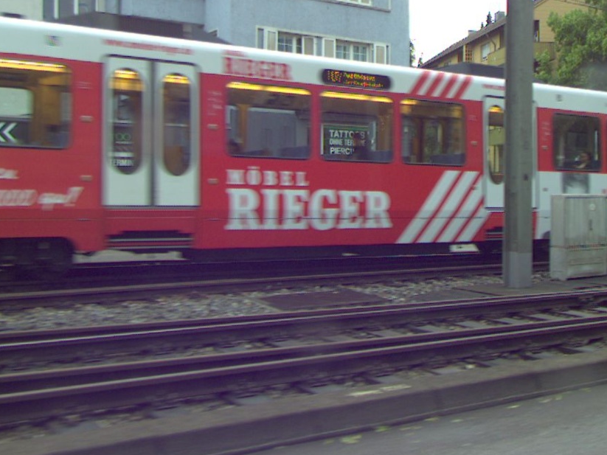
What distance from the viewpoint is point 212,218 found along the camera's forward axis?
10776 mm

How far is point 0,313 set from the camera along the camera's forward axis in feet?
24.8

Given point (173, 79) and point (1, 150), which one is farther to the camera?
point (173, 79)

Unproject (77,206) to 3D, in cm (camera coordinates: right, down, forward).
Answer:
(-307, -28, 967)

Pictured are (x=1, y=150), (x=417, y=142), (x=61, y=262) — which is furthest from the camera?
(x=417, y=142)

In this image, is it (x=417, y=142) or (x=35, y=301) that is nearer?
(x=35, y=301)

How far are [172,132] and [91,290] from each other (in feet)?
15.4

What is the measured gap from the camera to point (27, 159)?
30.5 feet

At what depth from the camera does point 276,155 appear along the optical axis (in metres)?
11.3

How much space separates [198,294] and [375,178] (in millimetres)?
4435

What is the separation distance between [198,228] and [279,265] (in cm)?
171

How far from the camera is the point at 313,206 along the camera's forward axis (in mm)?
11735

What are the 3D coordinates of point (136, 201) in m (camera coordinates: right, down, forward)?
(-2.35, -0.35, 10.11)

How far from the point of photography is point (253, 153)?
36.5 feet

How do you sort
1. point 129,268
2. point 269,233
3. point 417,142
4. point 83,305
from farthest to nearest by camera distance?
point 417,142 > point 129,268 > point 269,233 > point 83,305

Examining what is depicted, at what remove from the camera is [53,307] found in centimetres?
802

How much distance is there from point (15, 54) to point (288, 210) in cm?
462

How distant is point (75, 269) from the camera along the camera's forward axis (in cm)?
1155

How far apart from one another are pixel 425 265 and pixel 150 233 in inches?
193

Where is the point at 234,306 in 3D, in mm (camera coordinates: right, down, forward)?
(-823, 878, 8492)

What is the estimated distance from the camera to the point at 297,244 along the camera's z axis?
39.0 feet

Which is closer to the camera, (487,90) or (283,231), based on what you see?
(283,231)

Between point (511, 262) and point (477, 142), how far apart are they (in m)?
6.06
